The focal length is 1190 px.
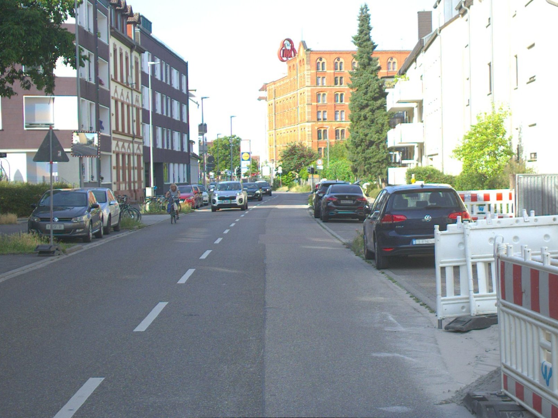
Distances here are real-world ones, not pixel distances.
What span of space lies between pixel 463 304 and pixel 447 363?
235 centimetres

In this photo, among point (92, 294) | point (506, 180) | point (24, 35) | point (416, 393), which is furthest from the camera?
point (24, 35)

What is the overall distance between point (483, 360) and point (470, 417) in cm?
226

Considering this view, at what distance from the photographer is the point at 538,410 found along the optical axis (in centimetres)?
725

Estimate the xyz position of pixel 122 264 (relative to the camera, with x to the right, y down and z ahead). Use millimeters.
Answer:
(-2989, 1051, 22850)

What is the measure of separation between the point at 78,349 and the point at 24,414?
3.01 meters

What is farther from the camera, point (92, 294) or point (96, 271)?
point (96, 271)

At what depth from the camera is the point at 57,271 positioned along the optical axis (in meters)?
21.2

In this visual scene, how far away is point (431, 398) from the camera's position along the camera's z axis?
863cm

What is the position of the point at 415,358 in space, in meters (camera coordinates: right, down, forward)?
(1.20, 1.31, 10.50)

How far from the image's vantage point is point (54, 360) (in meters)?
10.6

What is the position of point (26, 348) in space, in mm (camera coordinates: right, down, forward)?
(-2386, 1306, 11287)

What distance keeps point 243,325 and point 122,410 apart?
15.5 ft

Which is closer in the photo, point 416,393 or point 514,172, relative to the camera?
point 416,393

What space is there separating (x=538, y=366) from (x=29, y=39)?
3907 centimetres

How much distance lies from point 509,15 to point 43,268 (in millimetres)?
28912

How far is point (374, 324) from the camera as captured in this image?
1293 cm

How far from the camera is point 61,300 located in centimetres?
1607

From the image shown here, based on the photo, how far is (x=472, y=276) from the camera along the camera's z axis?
40.8 feet

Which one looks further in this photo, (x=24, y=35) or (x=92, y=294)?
(x=24, y=35)

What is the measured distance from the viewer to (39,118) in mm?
63832

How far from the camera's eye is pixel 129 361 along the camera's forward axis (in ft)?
34.0

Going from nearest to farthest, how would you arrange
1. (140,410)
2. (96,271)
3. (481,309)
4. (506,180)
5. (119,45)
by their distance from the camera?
(140,410) → (481,309) → (96,271) → (506,180) → (119,45)
